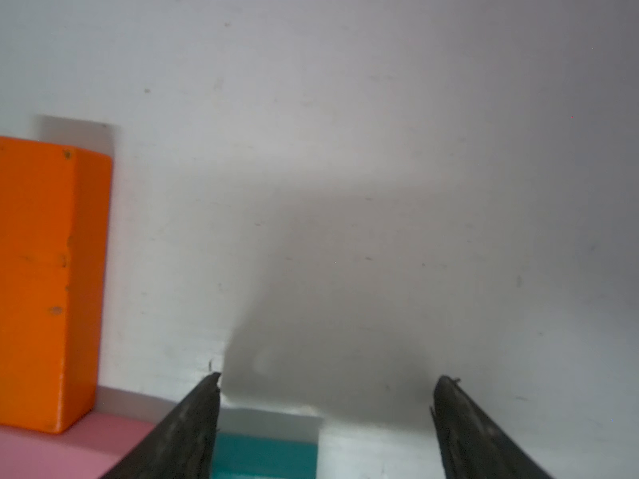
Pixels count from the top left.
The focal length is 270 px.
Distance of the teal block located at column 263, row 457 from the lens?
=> 93 millimetres
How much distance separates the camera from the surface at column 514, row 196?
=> 91 millimetres
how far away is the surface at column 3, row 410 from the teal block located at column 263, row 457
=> 86 millimetres
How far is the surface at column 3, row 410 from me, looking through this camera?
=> 87 millimetres
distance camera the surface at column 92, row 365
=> 95 millimetres
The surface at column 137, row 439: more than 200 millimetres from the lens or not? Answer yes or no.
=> no
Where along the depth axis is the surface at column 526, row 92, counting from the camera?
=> 88 millimetres
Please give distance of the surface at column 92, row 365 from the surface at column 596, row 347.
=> 179 millimetres
